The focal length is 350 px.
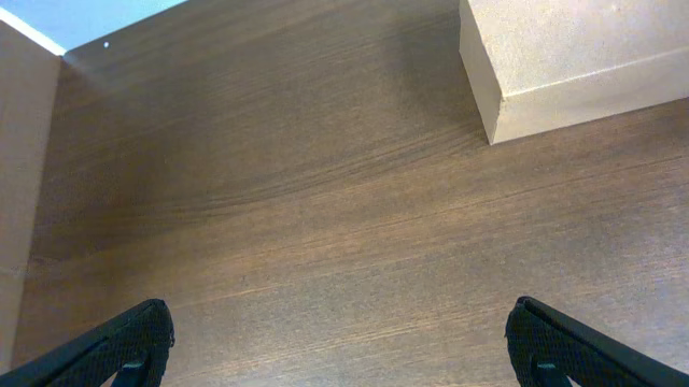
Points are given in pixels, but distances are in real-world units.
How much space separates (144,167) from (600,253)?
0.563m

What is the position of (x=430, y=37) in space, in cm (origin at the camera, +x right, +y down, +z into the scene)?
(10.7, -19.9, 44.0)

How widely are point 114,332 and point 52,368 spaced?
0.044ft

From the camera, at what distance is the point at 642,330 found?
289mm

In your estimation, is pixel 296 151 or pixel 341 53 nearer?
pixel 296 151

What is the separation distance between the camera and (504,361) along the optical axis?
0.308 m

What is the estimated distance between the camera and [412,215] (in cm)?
37.3

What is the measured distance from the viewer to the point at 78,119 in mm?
579

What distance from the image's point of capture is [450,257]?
349mm

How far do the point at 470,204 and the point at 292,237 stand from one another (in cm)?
19.9

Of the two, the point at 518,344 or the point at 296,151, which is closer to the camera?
the point at 518,344

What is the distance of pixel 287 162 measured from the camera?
0.438 m

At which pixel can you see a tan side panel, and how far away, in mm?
(22, 161), 542 mm

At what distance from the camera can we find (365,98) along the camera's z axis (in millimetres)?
437

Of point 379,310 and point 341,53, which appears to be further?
point 341,53

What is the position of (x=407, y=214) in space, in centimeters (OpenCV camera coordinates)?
(6.6, 2.1, 37.5)

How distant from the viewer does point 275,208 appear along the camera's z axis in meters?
0.422

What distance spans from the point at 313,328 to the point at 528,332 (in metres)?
0.307
